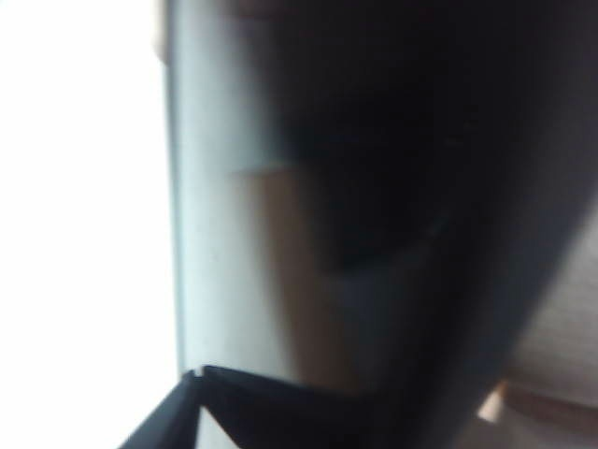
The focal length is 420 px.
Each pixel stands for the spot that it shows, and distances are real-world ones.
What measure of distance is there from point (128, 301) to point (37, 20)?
0.636 ft

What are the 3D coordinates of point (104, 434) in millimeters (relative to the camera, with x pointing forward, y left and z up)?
(181, 85, -89)

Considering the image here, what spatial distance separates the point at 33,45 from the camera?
256 mm

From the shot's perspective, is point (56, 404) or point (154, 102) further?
point (56, 404)

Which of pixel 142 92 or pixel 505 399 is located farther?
pixel 142 92

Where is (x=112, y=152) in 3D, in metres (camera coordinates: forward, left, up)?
(0.190, 0.085, 0.031)

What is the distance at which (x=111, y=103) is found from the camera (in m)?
0.193

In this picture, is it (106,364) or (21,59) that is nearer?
(106,364)

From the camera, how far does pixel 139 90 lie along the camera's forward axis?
0.588 ft

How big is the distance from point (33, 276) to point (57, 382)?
0.061m

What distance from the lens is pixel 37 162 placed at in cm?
24.0

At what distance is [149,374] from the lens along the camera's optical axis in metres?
0.163

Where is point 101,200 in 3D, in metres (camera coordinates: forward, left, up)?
(0.193, 0.092, 0.010)

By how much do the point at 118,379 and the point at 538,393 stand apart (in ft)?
0.515

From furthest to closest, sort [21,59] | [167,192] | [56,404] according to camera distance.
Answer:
[21,59] > [56,404] > [167,192]

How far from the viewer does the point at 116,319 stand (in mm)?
180

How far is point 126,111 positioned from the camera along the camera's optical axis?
18.5 cm

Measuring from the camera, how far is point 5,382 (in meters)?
0.252

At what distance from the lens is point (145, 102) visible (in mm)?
176

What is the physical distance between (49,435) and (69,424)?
24 millimetres

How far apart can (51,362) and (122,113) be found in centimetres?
13.0

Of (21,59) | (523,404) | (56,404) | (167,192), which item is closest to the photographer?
(523,404)

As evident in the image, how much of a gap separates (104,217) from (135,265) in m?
0.034
